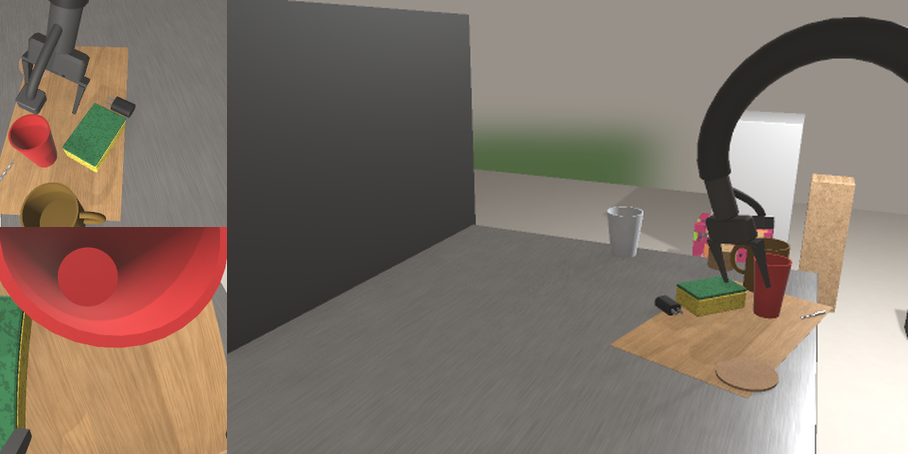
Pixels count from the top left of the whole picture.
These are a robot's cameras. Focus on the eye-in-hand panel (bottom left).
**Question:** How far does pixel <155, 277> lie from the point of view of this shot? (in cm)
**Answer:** ~10.0 cm.

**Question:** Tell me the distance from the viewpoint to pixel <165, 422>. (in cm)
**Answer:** ~18.1 cm.

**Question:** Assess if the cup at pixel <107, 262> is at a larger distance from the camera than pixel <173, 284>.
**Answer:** Yep.

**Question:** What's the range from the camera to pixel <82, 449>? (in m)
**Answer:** ~0.171 m.

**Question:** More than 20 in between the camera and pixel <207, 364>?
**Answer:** Nope.

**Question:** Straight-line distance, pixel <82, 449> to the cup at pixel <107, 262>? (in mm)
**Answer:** ~139 mm.

